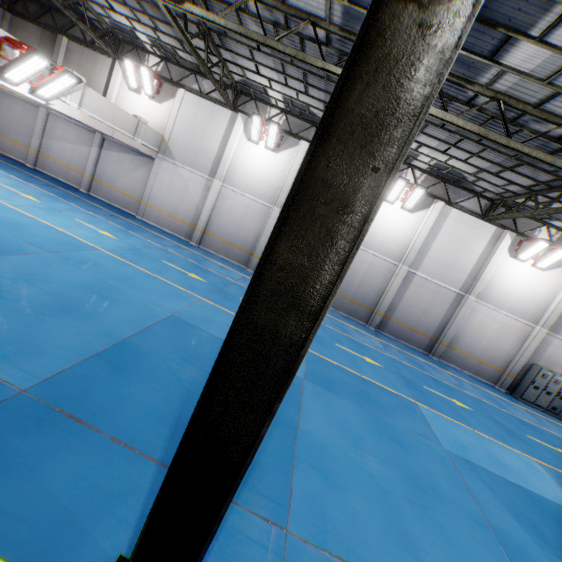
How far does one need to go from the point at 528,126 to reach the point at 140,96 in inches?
751

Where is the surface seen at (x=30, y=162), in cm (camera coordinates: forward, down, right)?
(1814, -762, -1618)

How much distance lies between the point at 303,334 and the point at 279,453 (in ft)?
13.9

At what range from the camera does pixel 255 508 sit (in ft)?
12.2

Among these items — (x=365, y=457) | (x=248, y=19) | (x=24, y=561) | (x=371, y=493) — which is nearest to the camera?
(x=24, y=561)

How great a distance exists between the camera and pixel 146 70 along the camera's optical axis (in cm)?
1530

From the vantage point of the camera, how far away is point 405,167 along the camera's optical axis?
603 inches

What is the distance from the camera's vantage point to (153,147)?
16359 millimetres

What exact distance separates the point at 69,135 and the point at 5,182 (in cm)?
696

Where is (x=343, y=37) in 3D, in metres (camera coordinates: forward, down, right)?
(8.12, -7.05, 1.82)

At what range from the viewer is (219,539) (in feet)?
10.5

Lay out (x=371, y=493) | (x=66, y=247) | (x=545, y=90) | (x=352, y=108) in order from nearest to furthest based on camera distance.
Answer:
1. (x=352, y=108)
2. (x=371, y=493)
3. (x=545, y=90)
4. (x=66, y=247)

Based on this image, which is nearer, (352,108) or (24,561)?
(352,108)

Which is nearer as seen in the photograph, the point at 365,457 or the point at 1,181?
the point at 365,457

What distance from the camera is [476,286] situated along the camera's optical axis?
1546cm

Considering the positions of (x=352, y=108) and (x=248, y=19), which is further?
(x=248, y=19)

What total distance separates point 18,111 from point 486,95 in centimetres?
2537

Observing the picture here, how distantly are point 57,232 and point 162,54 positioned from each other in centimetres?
1274

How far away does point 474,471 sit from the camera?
685cm

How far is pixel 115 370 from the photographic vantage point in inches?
194

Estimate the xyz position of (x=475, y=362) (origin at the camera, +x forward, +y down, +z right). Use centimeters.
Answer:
(1628, 471, 1127)

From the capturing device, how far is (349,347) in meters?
11.7

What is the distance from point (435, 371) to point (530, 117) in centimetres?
1091
